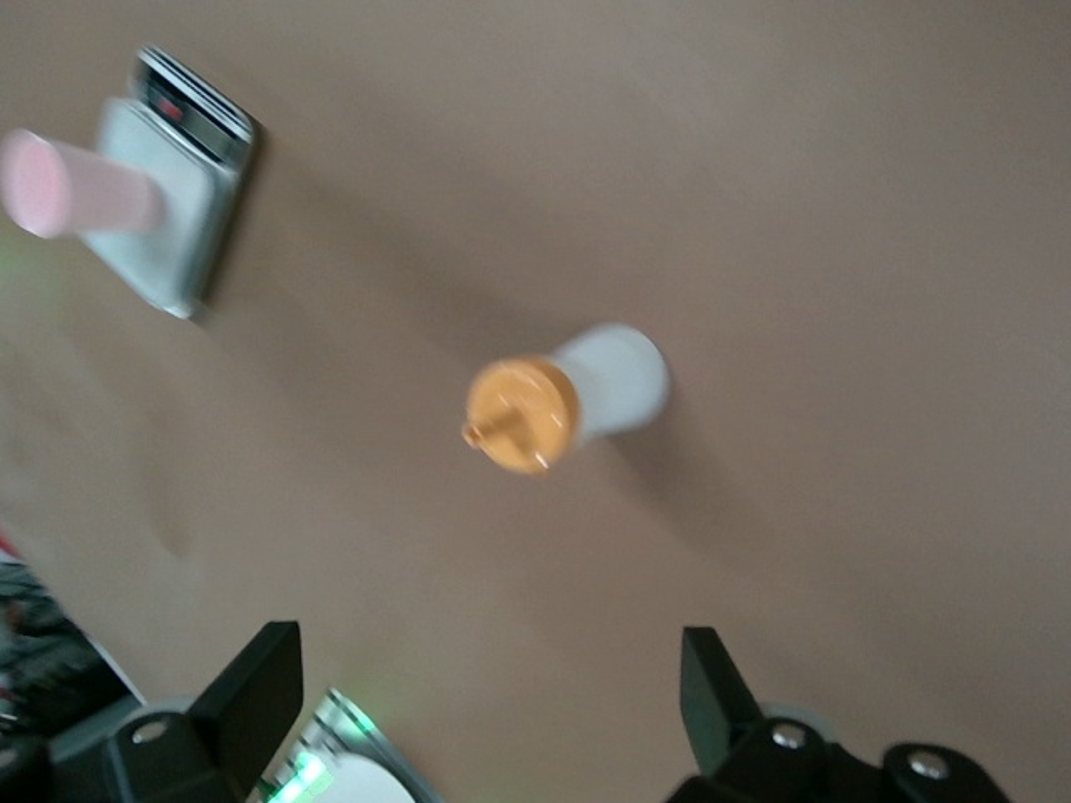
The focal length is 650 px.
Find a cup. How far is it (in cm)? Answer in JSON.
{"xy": [76, 186], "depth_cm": 50.2}
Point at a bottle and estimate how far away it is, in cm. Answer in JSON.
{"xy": [569, 400], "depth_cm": 31.2}
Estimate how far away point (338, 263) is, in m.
0.544
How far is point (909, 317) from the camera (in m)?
0.369
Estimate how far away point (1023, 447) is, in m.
0.355
